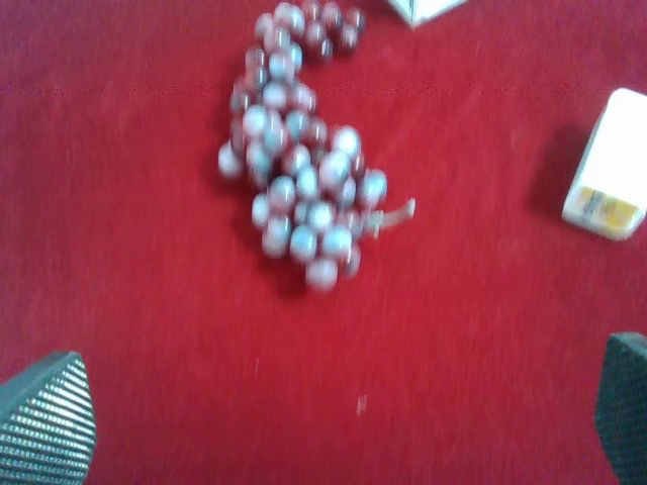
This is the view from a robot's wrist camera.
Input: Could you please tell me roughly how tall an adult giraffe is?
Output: About five metres
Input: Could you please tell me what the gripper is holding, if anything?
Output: The gripper isn't holding anything.
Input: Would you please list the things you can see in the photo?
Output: I can see a bunch of grapes, a white box-like object with a yellow patch, and part of another white object on a red surface, with gripper fingers at the edges.
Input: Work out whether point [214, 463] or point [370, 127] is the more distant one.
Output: point [370, 127]
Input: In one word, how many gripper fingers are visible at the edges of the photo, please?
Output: Two
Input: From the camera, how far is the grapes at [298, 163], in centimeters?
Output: 37.7 centimetres
